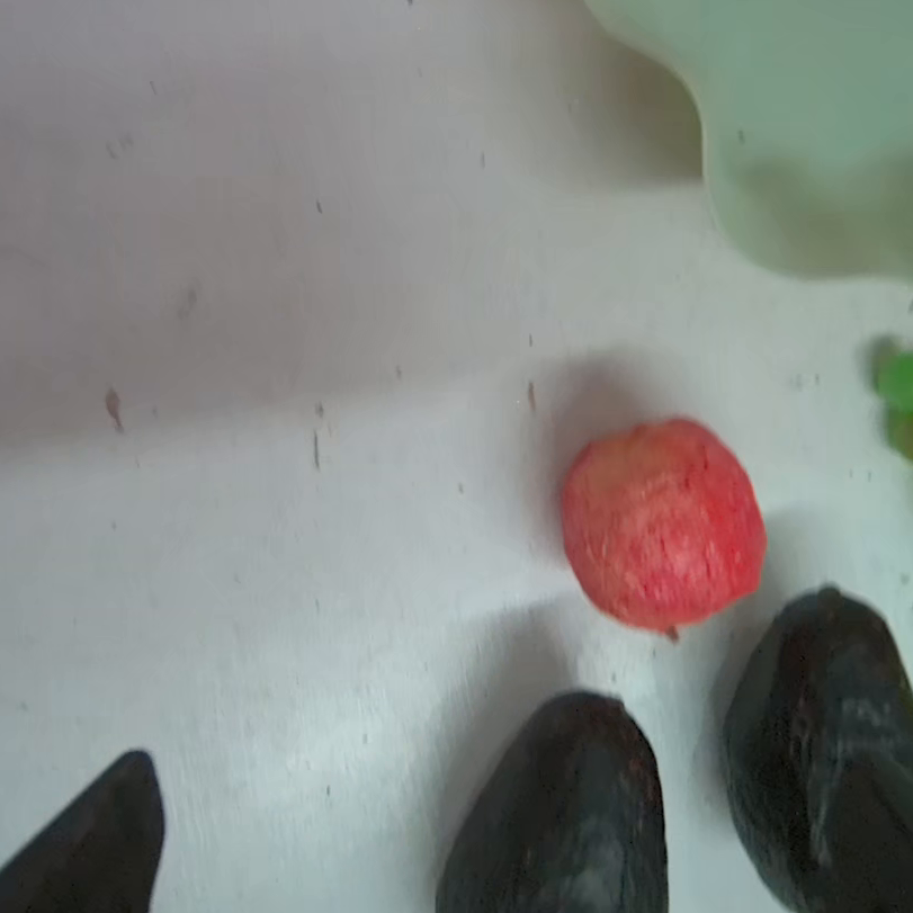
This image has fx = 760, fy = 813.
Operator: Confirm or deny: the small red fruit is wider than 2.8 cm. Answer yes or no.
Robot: Yes
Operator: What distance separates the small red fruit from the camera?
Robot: 19.4 cm
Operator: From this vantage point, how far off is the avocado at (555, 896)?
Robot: 18.7 cm
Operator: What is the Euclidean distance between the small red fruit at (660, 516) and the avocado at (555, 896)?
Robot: 9.1 cm
